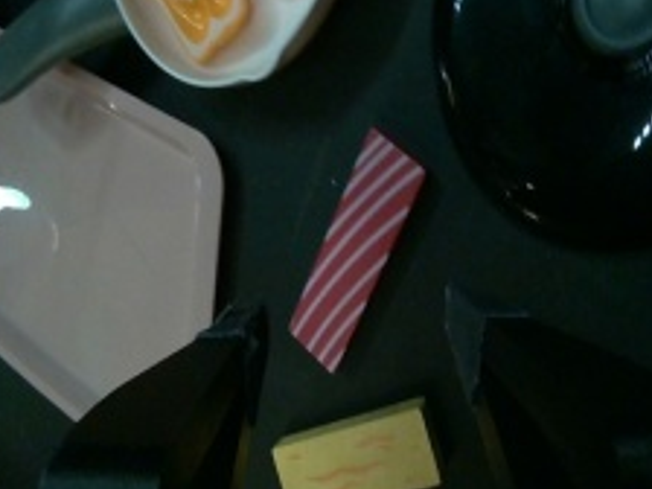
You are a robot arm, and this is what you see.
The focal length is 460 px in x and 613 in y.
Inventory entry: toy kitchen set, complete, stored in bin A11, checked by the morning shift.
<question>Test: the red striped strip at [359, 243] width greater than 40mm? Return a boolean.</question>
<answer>False</answer>
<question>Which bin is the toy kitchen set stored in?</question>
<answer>The toy kitchen set is stored in bin A11.</answer>
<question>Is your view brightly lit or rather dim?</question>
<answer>My view is rather dim, with mostly dark surroundings.</answer>
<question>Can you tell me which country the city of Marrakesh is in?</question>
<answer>Marrakesh is in Morocco.</answer>
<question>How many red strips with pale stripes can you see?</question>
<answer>I can see one red strip with pale stripes.</answer>
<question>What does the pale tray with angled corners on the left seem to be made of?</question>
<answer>It seems to be made of smooth, shiny plastic.</answer>
